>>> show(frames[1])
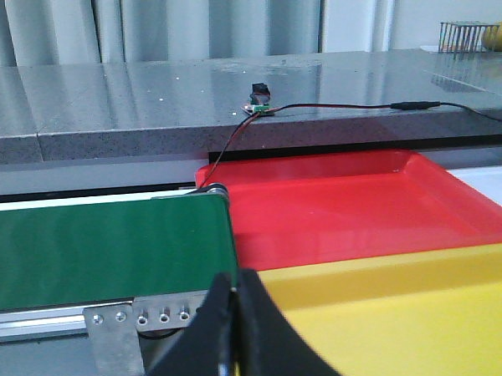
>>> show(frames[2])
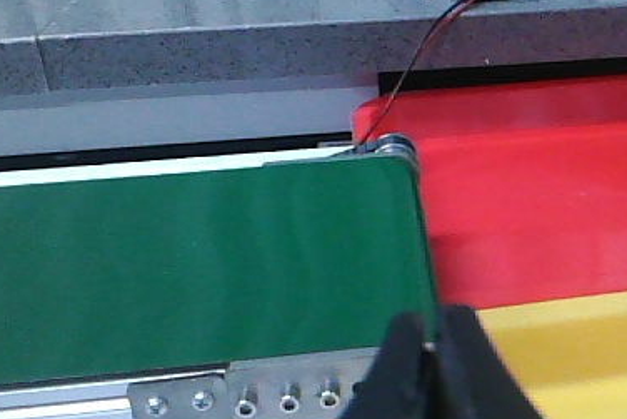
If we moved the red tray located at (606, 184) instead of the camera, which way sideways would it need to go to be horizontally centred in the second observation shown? left
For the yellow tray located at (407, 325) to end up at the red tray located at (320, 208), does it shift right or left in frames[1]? left
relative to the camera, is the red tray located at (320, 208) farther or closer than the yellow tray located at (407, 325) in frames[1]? farther
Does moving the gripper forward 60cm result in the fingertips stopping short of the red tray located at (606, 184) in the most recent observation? nope
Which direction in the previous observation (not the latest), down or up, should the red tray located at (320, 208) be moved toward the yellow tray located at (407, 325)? down
